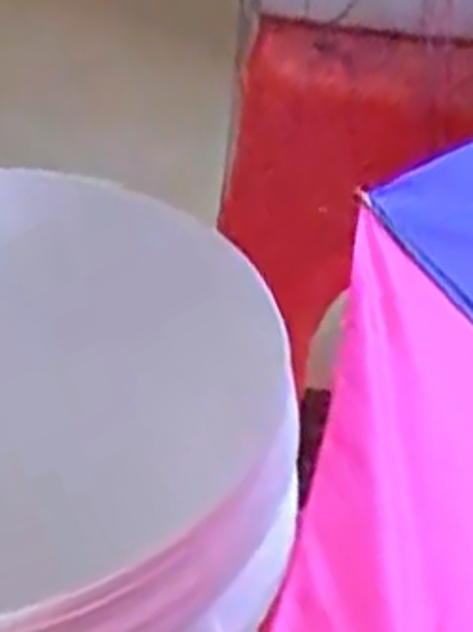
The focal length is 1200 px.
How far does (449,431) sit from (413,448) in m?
0.02

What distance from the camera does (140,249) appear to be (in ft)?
2.37

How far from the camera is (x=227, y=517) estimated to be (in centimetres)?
48.8

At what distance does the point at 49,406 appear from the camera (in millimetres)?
765

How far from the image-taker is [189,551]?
48.0cm

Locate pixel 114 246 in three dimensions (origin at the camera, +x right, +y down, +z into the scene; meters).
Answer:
(-0.072, -0.041, 0.716)

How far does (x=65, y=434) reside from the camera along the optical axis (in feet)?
2.56

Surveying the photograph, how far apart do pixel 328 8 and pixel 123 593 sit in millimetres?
349

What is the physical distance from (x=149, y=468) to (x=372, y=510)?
17.07 inches

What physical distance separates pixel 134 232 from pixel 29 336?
0.09 metres

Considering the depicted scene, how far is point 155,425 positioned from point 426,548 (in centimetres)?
41.6

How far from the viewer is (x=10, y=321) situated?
727mm

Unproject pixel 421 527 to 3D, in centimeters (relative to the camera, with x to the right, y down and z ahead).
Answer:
(6.2, 7.0, 39.7)

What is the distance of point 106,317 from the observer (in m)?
0.74

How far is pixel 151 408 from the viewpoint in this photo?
78.9 cm

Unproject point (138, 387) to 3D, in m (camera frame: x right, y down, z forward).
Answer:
(-0.063, 0.046, 0.779)

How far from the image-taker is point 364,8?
65.6cm
